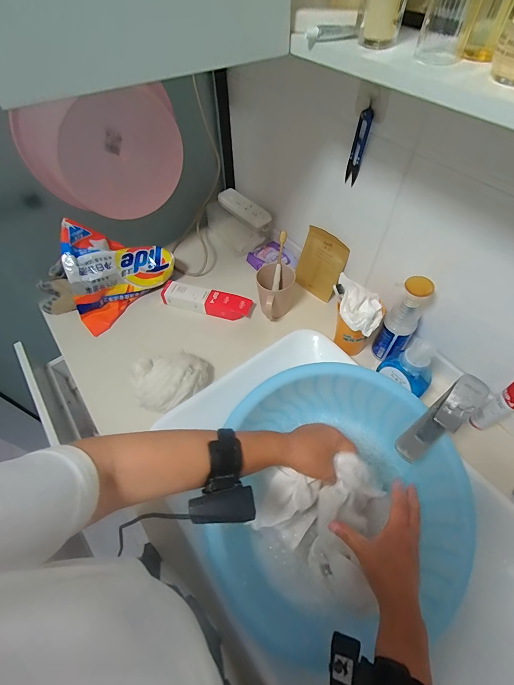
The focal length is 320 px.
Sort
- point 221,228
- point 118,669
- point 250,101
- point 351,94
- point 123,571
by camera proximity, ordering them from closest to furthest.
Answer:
point 118,669
point 123,571
point 351,94
point 250,101
point 221,228

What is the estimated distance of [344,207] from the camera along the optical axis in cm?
62.4

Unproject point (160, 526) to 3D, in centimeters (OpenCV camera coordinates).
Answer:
(-14.9, 28.6, 49.3)

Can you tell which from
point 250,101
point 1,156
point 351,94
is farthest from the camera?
point 250,101

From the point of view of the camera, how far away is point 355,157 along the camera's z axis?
53.9 cm

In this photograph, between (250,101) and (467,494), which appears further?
(250,101)

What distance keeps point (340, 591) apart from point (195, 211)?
2.943 feet

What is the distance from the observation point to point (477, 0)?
0.878 ft

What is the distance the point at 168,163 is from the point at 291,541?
2.631 ft

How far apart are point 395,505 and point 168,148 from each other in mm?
802

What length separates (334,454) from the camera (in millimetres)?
412

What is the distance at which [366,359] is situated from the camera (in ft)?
2.23

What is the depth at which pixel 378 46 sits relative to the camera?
0.33m

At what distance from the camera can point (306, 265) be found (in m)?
0.76

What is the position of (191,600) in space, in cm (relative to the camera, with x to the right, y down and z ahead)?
(-7.5, 29.4, 36.2)

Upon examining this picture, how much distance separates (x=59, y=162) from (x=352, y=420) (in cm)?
69.1

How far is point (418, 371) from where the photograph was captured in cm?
51.4

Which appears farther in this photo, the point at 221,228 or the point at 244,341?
the point at 221,228

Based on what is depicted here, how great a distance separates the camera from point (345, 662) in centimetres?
32.7

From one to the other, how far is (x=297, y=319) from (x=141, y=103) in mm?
514

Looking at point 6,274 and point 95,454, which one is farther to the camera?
point 6,274

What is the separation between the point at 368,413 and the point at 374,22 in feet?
1.67

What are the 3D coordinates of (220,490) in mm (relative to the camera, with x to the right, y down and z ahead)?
(-41, 163, 350)
